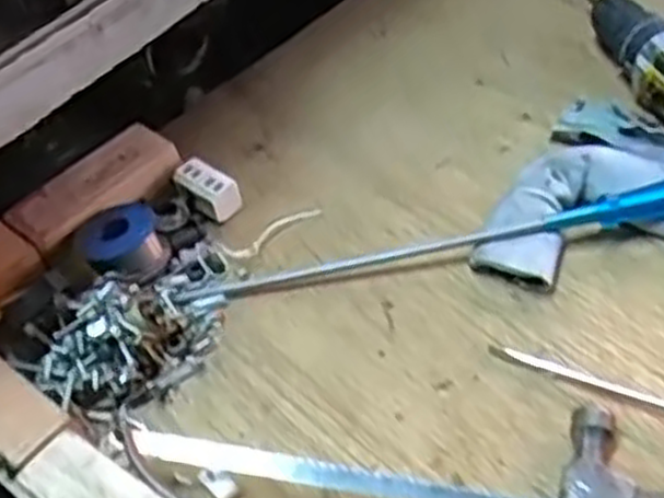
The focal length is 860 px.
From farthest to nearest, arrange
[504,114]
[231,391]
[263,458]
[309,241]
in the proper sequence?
[504,114] > [309,241] > [231,391] > [263,458]

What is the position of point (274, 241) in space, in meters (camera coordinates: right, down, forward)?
(-0.038, -0.003, 0.615)

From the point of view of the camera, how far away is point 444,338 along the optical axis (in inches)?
21.66

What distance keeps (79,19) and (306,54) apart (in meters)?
0.18

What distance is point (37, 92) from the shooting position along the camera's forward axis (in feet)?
2.10

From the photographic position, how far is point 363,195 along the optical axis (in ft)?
2.10

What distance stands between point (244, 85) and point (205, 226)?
15.6 centimetres

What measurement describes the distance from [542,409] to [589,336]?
0.214 ft

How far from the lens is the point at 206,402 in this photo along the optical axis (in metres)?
0.54

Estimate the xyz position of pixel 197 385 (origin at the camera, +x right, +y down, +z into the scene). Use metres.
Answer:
(-0.083, 0.087, 0.547)

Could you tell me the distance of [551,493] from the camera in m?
0.47

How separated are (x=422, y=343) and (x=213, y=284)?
148mm

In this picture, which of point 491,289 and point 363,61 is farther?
point 363,61

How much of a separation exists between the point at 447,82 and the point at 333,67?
96 millimetres

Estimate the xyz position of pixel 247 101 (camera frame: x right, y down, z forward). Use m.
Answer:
(-0.063, -0.113, 0.719)

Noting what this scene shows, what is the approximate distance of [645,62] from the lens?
63.3 centimetres

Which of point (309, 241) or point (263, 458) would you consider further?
point (309, 241)

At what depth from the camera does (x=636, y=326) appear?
0.54 metres

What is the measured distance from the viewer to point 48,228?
603 millimetres

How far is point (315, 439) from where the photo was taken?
51.4 cm

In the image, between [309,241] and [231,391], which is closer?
[231,391]

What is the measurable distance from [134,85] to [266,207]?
0.797 ft

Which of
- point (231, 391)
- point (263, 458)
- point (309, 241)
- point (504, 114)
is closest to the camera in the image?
point (263, 458)
